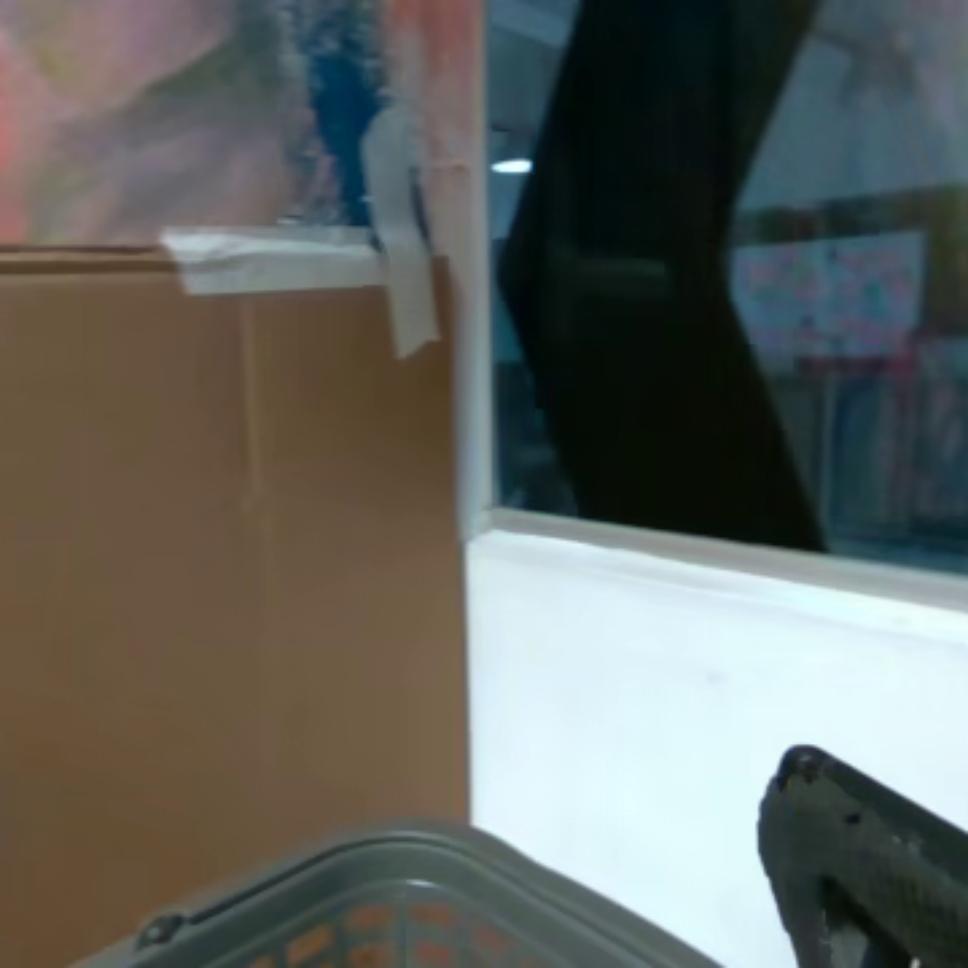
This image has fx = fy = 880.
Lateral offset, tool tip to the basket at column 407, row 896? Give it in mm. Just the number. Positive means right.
21
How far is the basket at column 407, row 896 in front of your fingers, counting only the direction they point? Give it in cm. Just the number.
25.5
